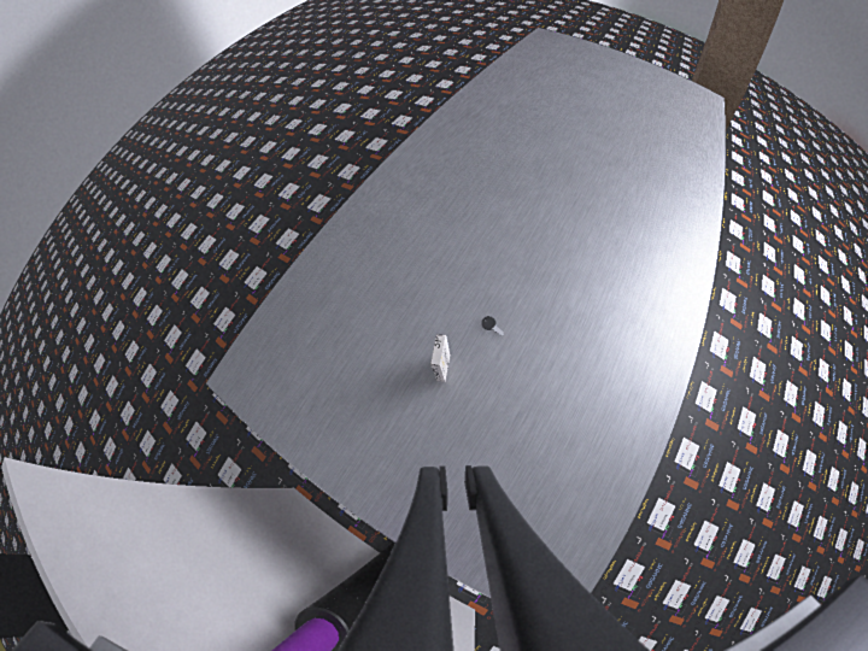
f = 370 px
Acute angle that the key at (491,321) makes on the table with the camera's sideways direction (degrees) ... 27
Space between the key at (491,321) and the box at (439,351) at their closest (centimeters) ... 6.8
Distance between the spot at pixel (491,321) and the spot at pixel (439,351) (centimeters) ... 13.2
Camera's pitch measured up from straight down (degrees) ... 24
